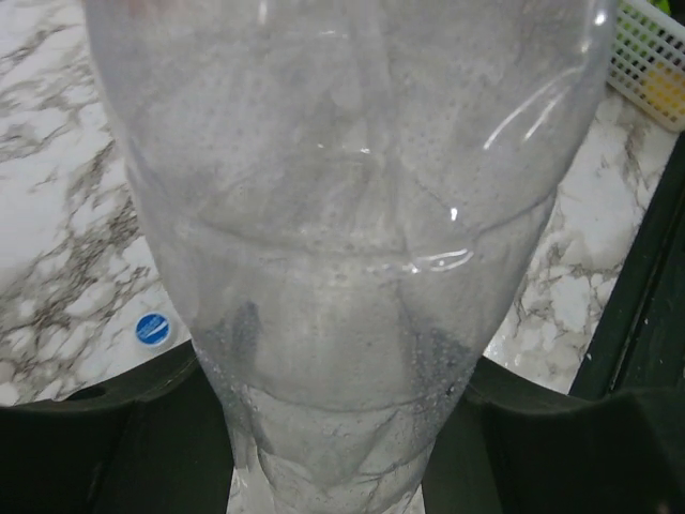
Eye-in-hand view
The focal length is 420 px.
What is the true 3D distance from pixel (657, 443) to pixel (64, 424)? 2.4 in
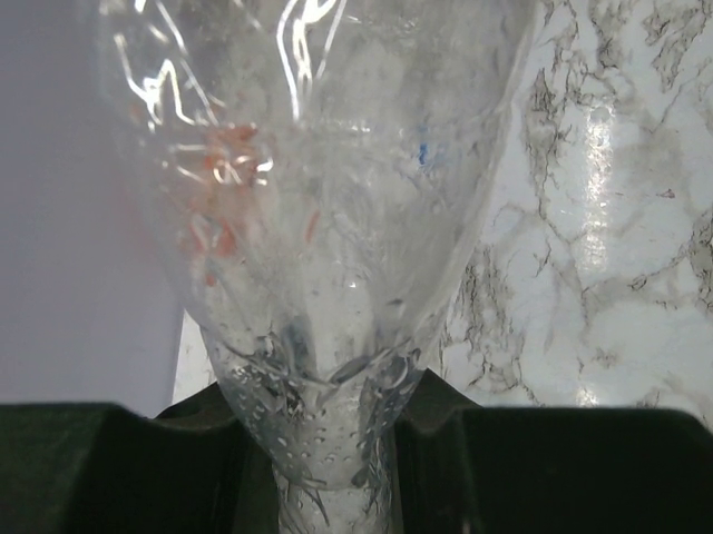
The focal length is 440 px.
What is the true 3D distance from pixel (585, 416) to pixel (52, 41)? 26.7 in
